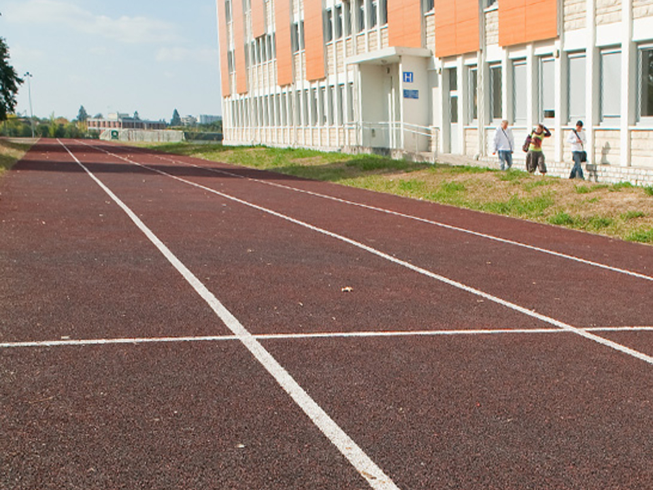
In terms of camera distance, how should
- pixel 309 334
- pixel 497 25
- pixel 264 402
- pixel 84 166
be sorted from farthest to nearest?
pixel 84 166, pixel 497 25, pixel 309 334, pixel 264 402

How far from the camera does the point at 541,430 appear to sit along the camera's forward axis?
5526 millimetres

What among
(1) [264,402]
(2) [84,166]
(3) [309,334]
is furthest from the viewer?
(2) [84,166]

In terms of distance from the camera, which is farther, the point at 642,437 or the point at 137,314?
the point at 137,314

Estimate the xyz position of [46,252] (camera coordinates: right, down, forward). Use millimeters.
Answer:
(-4039, 104, 12514)

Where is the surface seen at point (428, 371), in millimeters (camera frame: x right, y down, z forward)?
(805, 1005, 6801)

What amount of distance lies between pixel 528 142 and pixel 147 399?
848 inches

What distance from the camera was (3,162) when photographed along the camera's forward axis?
3862cm

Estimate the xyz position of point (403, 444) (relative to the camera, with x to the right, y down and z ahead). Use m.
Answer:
(0.47, 1.23, 5.27)

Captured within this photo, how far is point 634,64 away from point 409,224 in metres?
9.46

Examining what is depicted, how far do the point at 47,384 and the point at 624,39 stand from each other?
795 inches

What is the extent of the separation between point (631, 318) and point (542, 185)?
14.1m

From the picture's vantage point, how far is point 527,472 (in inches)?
191

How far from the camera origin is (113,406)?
5872mm

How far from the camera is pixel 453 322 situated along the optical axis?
28.2 feet

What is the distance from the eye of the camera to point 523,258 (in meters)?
12.9

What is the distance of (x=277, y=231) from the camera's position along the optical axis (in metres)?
15.8

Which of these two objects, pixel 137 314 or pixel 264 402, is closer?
pixel 264 402

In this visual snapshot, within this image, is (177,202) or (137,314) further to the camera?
(177,202)

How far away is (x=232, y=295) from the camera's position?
9.74 m

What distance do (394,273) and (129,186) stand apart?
16.5m

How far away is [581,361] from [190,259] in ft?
21.2

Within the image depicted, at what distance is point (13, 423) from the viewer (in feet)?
18.1
